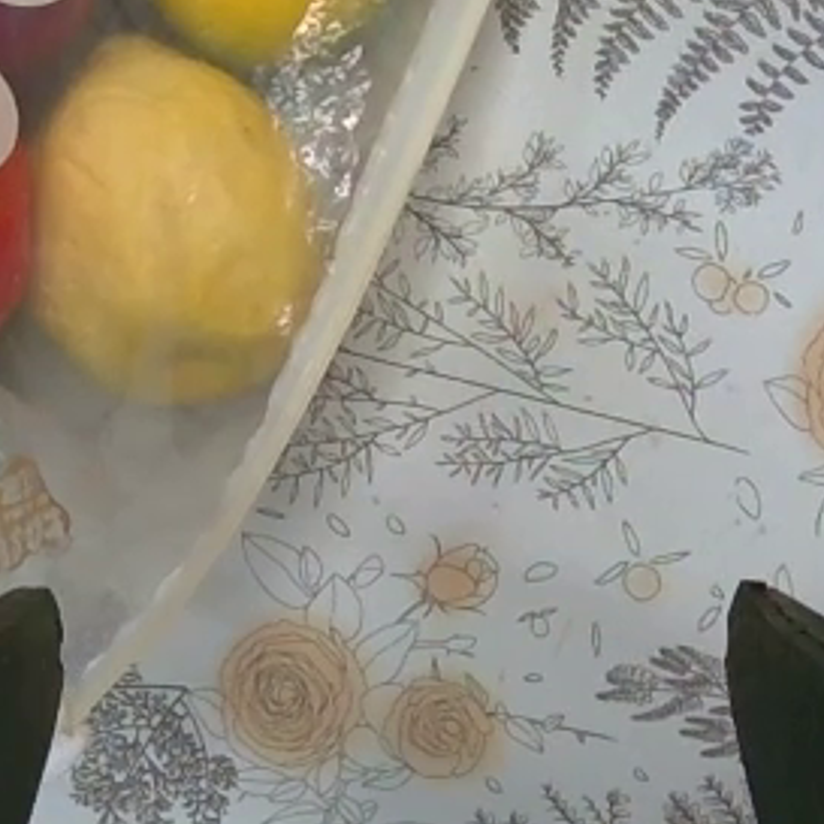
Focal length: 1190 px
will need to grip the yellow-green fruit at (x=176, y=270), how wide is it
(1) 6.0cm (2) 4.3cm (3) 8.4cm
1
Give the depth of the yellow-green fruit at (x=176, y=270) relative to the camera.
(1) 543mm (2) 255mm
2
